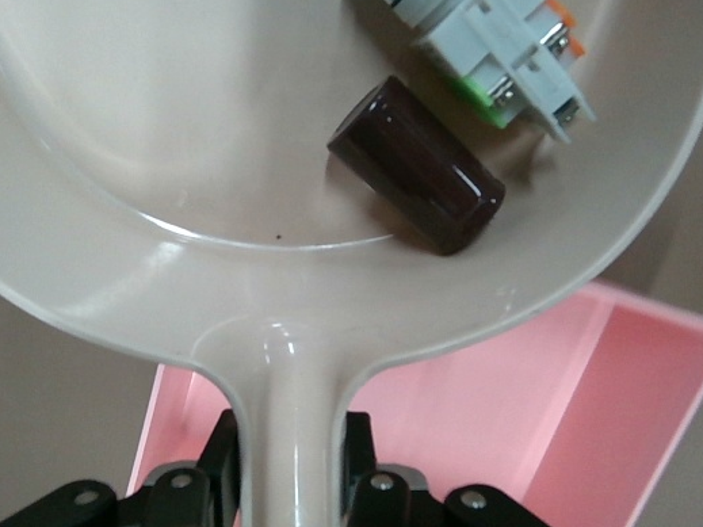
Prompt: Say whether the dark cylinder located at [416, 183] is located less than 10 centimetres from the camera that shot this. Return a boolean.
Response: false

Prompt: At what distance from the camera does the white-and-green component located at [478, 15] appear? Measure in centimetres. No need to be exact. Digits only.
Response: 16

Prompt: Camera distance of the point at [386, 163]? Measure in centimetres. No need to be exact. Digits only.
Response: 17

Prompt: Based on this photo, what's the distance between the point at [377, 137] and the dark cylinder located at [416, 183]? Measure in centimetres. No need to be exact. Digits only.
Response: 2

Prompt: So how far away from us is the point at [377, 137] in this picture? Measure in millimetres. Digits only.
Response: 168

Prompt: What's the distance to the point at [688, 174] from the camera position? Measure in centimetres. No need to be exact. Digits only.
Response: 39

